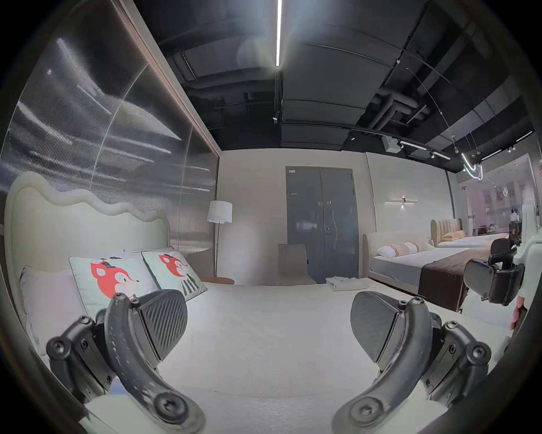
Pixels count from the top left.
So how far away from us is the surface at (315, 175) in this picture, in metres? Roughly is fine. 3.08 metres
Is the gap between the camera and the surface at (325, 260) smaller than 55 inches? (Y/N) N
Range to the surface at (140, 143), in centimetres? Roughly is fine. 101 centimetres
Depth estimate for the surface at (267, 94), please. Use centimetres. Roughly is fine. 265 centimetres
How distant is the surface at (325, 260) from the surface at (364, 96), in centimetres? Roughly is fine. 284 centimetres
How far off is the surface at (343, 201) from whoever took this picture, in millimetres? 2997 millimetres
